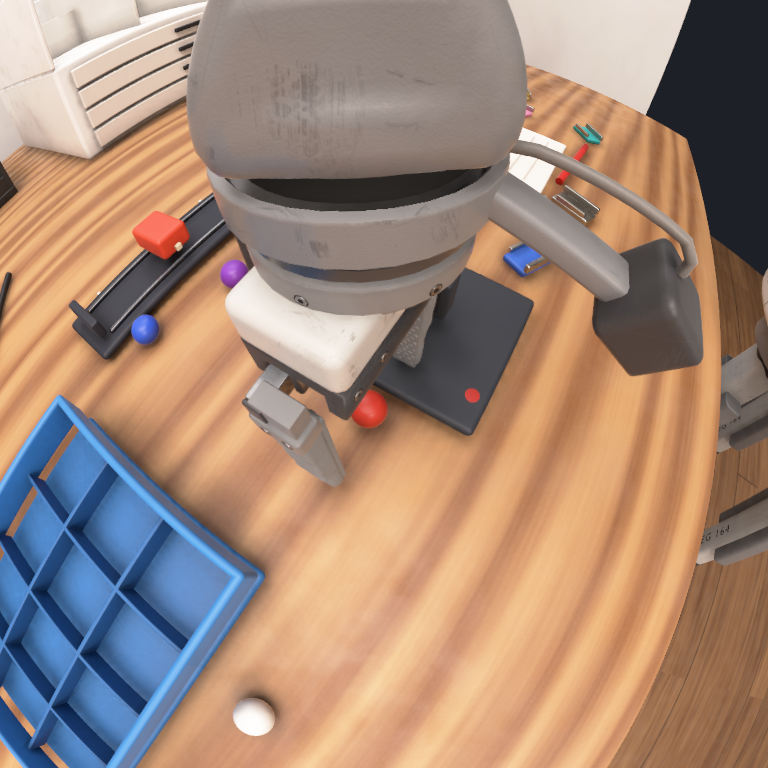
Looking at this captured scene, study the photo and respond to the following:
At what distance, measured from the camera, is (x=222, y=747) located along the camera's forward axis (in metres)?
0.145

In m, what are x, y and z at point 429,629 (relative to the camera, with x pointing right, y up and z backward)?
(0.026, -0.140, -0.190)

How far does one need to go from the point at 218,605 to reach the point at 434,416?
0.542 ft

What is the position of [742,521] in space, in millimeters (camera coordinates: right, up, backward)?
(517, -198, -363)

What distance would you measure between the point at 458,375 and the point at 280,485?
134mm

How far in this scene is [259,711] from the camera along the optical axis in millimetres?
148

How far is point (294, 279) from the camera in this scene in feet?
0.272

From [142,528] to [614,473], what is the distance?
0.316 meters

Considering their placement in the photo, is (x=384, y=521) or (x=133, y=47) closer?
(x=384, y=521)

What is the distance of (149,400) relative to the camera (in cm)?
24.9

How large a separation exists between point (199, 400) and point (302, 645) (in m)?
0.174

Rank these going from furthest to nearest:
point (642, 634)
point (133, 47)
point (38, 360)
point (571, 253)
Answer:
point (133, 47), point (38, 360), point (642, 634), point (571, 253)

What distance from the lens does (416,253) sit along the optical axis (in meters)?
0.070

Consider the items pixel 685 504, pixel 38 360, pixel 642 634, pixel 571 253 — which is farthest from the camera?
pixel 38 360

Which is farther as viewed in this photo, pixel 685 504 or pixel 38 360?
pixel 38 360

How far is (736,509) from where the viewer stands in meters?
0.395

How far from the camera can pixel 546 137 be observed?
44.6 cm

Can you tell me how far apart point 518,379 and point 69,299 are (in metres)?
0.421

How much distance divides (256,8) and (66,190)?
0.637 m

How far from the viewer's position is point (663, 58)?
72.7 centimetres

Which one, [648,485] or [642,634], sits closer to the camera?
[642,634]

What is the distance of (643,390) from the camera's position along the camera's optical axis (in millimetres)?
266

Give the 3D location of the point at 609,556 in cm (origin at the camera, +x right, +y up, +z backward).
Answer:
(14.9, -11.4, -20.8)
